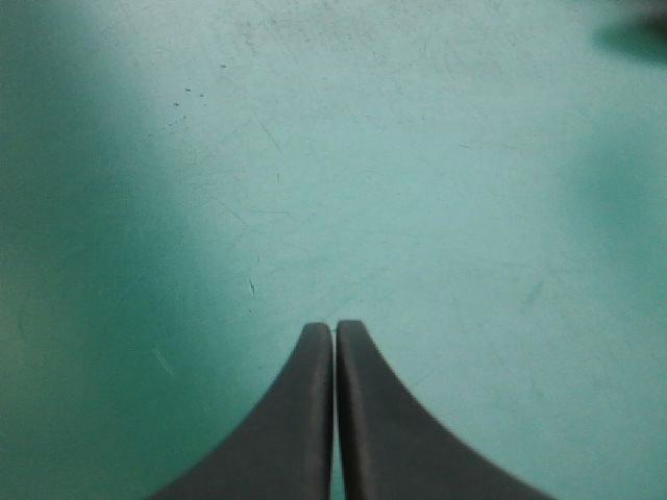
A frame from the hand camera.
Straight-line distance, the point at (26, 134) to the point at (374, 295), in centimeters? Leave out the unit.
23.7

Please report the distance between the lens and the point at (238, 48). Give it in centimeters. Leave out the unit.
35.8

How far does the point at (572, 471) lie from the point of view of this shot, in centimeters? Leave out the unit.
22.3

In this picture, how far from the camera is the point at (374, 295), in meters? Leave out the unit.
0.265

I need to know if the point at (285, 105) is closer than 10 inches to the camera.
No

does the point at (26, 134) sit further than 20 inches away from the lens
No

